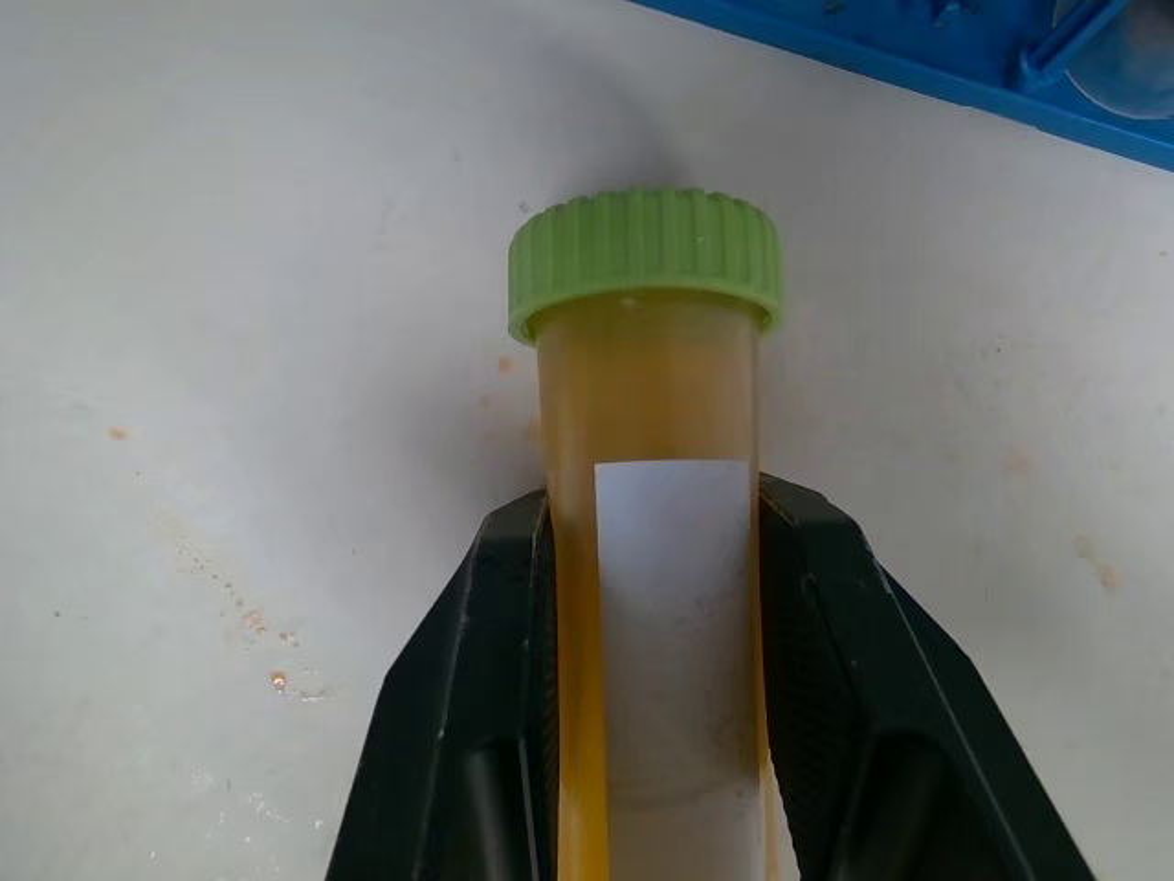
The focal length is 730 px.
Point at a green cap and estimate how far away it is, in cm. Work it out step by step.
Pixel: (686, 239)
Edge pixels: (509, 270), (778, 254)
Size in the image = √((778 - 509)² + (270 - 254)²) = 269 px
Actual size ≈ 3.2 cm
Depth = focal length × actual size / size in the image = 730 × 3.2 / 269 = 8.7 cm
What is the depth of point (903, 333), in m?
0.115
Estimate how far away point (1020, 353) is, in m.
0.116
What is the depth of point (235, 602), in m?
0.108
